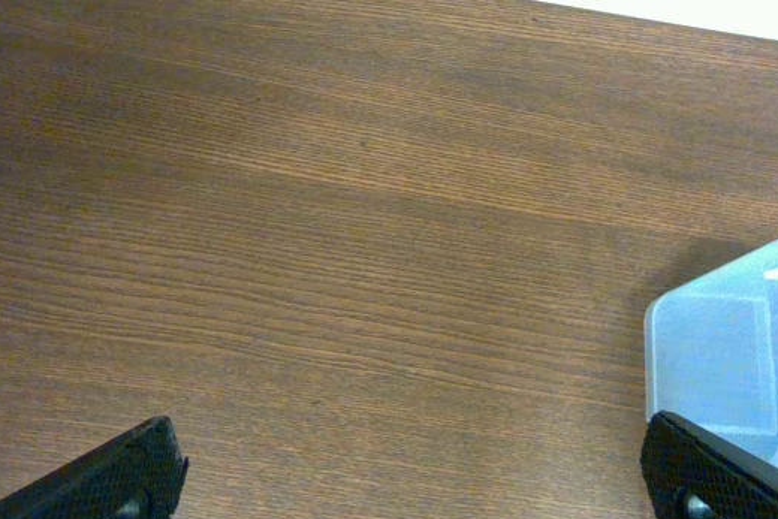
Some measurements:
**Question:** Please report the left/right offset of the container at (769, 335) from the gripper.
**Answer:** 204 mm right or so.

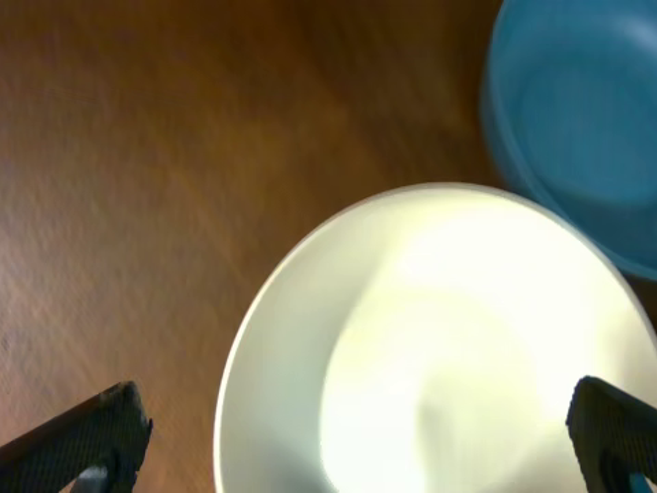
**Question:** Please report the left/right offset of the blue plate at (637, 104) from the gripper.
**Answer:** 190 mm right or so.

